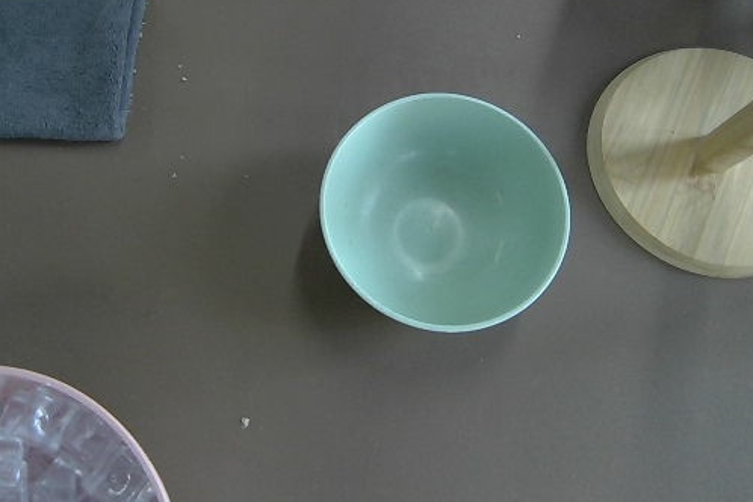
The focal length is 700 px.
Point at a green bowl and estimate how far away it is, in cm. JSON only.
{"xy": [448, 206], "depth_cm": 42.6}
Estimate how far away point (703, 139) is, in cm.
43.2
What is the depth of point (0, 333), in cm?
41.9
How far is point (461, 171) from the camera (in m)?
0.422
